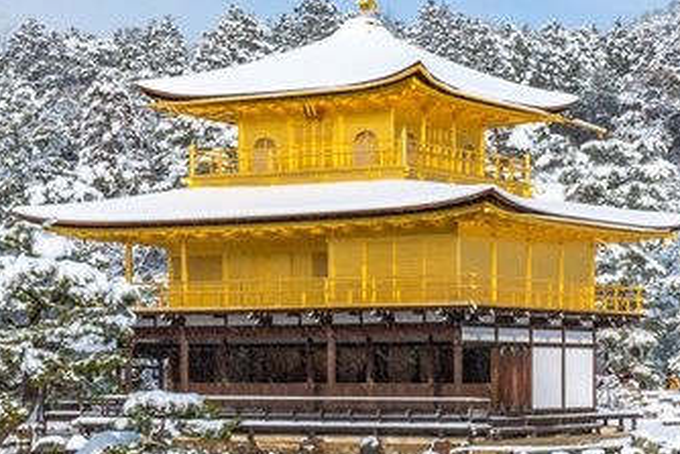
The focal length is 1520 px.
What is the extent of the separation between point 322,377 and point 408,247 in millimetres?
4045

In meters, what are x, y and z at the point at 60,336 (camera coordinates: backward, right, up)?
(-22.84, -4.16, -1.64)

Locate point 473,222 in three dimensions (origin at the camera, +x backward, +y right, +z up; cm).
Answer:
(-3559, 312, 10)

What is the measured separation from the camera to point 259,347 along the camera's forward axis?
38.0 metres

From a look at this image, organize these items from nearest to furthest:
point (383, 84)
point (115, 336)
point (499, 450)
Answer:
point (115, 336) < point (499, 450) < point (383, 84)

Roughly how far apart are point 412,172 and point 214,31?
34.1 meters

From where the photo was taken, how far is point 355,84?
37659 millimetres

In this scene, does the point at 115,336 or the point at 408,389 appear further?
the point at 408,389

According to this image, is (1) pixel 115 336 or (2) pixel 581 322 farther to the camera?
(2) pixel 581 322

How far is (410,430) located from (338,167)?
8.86 m

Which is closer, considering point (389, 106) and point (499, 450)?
point (499, 450)

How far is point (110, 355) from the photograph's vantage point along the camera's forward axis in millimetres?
23104

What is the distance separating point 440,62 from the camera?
42.4 m

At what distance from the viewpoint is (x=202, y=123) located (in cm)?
5547

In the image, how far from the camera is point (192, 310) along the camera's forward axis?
1444 inches

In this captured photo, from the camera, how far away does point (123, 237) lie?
38498 millimetres

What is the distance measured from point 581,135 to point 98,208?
38.1m

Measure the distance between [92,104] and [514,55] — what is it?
21.7 m

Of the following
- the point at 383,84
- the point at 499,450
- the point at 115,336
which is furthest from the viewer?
the point at 383,84

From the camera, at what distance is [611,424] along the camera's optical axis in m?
39.0

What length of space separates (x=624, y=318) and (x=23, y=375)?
2018 centimetres

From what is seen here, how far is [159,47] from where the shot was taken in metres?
72.3

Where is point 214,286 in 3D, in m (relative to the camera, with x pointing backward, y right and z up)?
(-38.20, -3.12, -1.48)
